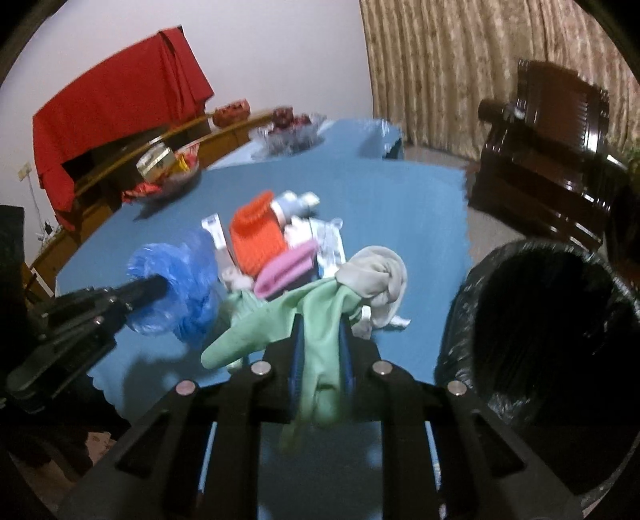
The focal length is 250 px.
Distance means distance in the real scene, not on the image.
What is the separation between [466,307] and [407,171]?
35.9cm

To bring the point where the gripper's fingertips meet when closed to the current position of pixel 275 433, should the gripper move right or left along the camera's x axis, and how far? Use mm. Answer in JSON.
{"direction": "left", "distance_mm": 40}

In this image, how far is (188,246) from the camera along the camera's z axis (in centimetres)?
17.7

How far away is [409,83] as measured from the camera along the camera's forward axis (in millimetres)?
1719

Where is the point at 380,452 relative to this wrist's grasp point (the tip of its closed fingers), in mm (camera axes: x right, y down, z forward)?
(47, 116, 19)

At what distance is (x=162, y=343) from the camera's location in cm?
26.5

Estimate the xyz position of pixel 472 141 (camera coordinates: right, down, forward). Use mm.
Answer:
(1292, -1026, 1615)

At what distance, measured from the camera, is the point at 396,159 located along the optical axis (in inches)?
40.42

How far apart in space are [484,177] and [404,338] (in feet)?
4.012

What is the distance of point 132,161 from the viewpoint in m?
1.015

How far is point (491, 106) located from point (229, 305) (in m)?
1.320

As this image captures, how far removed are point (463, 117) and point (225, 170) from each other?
195.7 cm

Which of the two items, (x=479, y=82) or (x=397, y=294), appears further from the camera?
(x=479, y=82)

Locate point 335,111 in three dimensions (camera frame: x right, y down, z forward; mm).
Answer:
(144, -1443, 2039)

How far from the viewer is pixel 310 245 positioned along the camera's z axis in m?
0.277

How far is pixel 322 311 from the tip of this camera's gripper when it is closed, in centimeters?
1.7

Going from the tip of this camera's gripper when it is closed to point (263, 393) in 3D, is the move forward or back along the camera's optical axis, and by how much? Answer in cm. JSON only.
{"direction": "back", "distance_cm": 6.2}

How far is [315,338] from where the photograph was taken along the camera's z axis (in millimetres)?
105

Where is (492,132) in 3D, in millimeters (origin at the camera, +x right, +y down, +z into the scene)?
(896, -678, 910)

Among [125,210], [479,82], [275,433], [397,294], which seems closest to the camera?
[397,294]

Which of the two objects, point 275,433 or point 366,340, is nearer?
point 366,340

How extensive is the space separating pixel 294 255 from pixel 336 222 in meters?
0.134

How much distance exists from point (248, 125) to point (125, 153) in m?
0.806

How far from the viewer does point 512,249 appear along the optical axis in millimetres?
234

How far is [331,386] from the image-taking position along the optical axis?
0.327 feet

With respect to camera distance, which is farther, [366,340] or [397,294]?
[397,294]

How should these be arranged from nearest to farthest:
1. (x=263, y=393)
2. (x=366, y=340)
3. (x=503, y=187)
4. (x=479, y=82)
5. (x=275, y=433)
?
(x=263, y=393)
(x=366, y=340)
(x=275, y=433)
(x=503, y=187)
(x=479, y=82)
